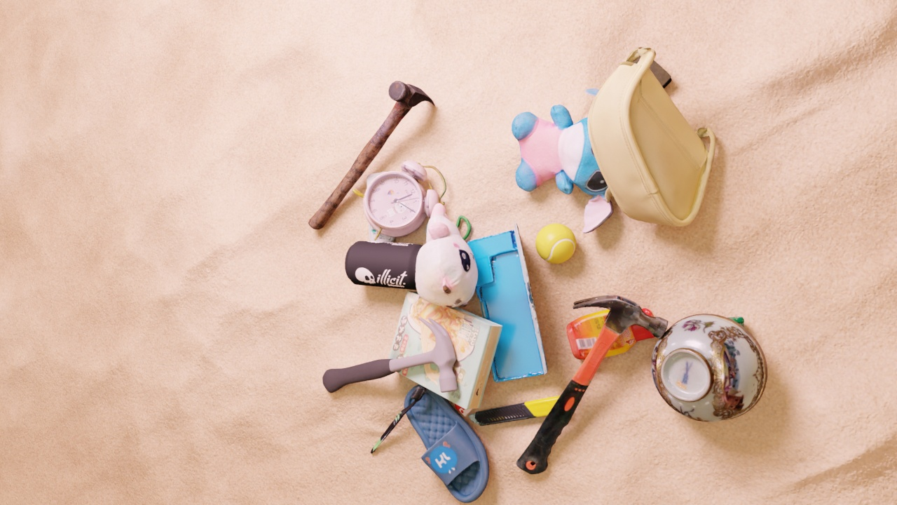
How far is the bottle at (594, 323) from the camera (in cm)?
100.9
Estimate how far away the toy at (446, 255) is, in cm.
106.2
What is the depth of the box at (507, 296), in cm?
104.0
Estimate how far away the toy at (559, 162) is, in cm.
103.4
